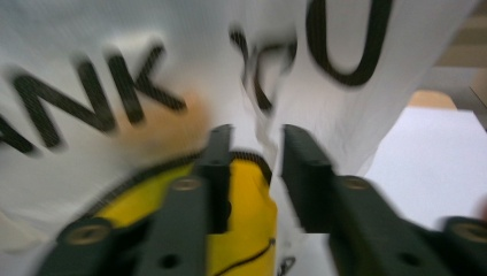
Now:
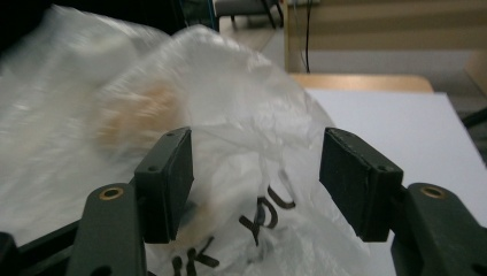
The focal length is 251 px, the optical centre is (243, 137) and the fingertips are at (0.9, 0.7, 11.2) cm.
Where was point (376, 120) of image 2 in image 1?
[400, 136]
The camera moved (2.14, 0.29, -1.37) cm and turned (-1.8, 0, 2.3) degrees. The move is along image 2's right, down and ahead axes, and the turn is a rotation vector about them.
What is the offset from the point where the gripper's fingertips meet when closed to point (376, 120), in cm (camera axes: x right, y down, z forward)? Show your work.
Match in image 1: (400, 136)
Lens distortion: small
With the camera's turn undone = (400, 136) rotated by (1.8, 0, -2.3) degrees = (400, 122)
Parallax in x = 400 - 376 = 24 px
Pixels from centre = 400 - 243 = 157 px
Depth = (focal length * move right - pixels from centre * move ahead) / parallax = (251 * 2.14 - 157 * (-1.37)) / 24 = (537.14 - (-215.09)) / 24 = 752.23 / 24 = 31.3 cm
Right of the camera ~ 16.8 cm
Down from the camera ~ -2.2 cm
From the fingertips = (right, down, depth) - fingertips = (16.8, -2.2, 31.3) - (0.9, 0.7, 11.2) = (15.9, -2.9, 20.1) cm
Is that point where the fingertips would close? no
